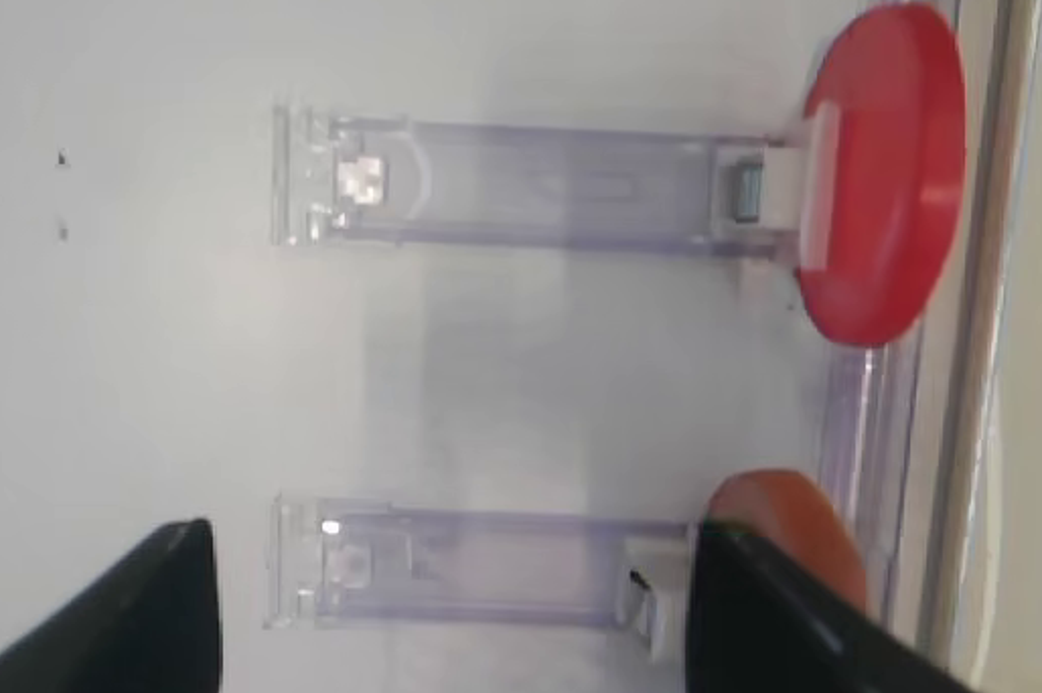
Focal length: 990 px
width of the tomato slice in scene = 3.9 centimetres
the tomato slice overall length = 7.9 centimetres
camera range to the tomato slice = 22.6 centimetres
